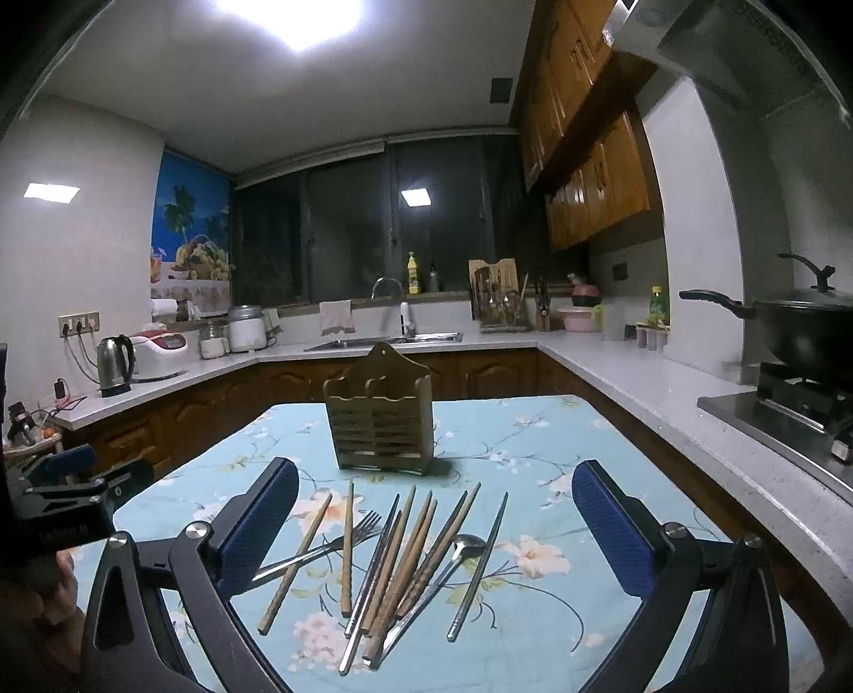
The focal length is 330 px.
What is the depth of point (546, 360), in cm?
125.8
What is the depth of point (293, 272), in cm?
223.5
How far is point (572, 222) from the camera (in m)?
1.471
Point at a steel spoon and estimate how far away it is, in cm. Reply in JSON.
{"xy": [466, 545], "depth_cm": 29.5}
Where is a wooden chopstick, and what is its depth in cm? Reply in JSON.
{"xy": [273, 607], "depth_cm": 20.3}
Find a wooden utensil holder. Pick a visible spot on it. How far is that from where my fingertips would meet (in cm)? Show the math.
Where the fingertips would meet: at (436, 456), depth ~ 12.9 cm
Wooden utensil holder: at (380, 403), depth ~ 44.7 cm
Ahead = object depth - fingertip depth = 44.7 - 12.9 = 31.8 cm
Right of the fingertips ~ -7.4 cm
Down from the fingertips ~ 1.5 cm
Total distance = sqrt(ahead**2 + right**2 + down**2) = sqrt(31.8**2 + (-7.4)**2 + 1.5**2) = 32.7 cm
